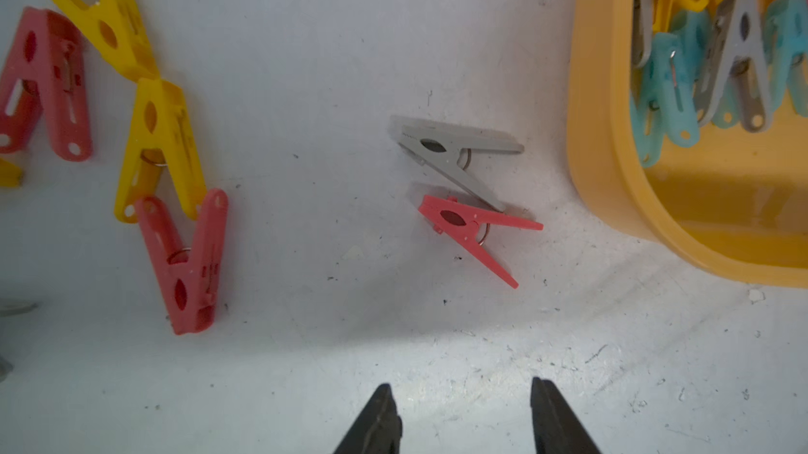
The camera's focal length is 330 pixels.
Q: gap between jaw tips and the yellow clothespin at <110, 24>?
1) 92 mm
2) 182 mm
A: 2
Q: If I wanted my jaws lined up with the shallow yellow plastic tub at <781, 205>, how far would I slide sideways?
1) right 166 mm
2) left 166 mm
A: 1
Q: How far is the grey clothespin at <436, 145> laterally from where the fingertips are?
A: Left 8 mm.
Q: Give the distance from the end effector fingertips to the red clothespin at <458, 219>.
1) 126 mm
2) 19 mm
3) 36 mm
4) 67 mm
A: 4
Q: In the hand cam, gripper up or down to aim squarely at the shallow yellow plastic tub?
1) up
2) down
A: 1
Q: Teleop check: in the wrist view, should I jog up or down to line up with the grey clothespin at <436, 145>, and how far?
1) down 45 mm
2) up 45 mm
A: 2
Q: how far ahead along the gripper direction is the grey clothespin at <436, 145>
1) 83 mm
2) 120 mm
3) 173 mm
A: 1
Q: How far does the hand have to reach forward to get level with the shallow yellow plastic tub?
1) 398 mm
2) 40 mm
3) 185 mm
4) 86 mm
A: 4
